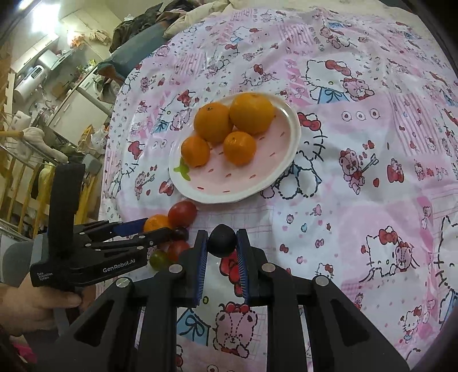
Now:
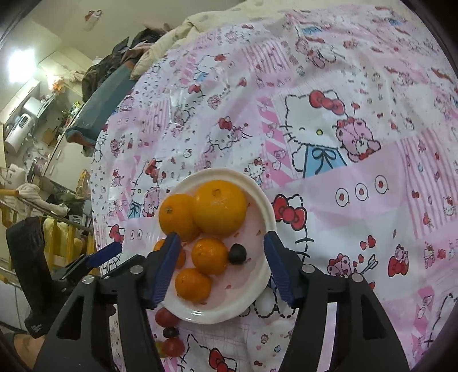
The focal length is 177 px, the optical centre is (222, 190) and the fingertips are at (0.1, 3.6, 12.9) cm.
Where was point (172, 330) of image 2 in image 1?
[183, 231]
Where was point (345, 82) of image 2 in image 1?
[354, 59]
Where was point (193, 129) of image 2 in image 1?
[229, 71]
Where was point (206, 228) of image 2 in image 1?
[239, 125]
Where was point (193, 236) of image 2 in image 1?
[223, 137]
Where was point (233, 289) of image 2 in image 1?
[258, 176]
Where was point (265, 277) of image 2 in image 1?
[290, 159]
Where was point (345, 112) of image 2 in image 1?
[350, 75]
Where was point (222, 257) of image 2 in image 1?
[252, 145]
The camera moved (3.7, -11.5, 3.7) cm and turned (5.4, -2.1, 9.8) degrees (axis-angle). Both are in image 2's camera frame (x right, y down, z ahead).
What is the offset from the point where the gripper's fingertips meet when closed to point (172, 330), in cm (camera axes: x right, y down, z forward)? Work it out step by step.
Match in image 1: (183, 231)
Lens distortion: too large to triangulate
Depth by eye ≈ 18.1 cm
Right of the camera ≈ -6.9 cm
Down from the camera ≈ 19.3 cm
Offset = (right, down, depth) - fingertips = (-6.9, 19.3, 18.1) - (0.1, 3.6, 12.9) = (-7.0, 15.7, 5.2) cm
Would closing now pinch that exact spot? no
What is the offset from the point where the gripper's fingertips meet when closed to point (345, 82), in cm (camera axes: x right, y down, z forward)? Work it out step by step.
Match in image 1: (354, 59)
Lens distortion: too large to triangulate
Depth by eye ≈ 16.8 cm
Right of the camera ≈ 17.5 cm
Down from the camera ≈ -15.3 cm
Offset = (right, down, depth) - fingertips = (17.5, -15.3, 16.8) - (0.1, 3.6, 12.9) = (17.4, -18.9, 3.9) cm
Would closing now pinch that exact spot? no
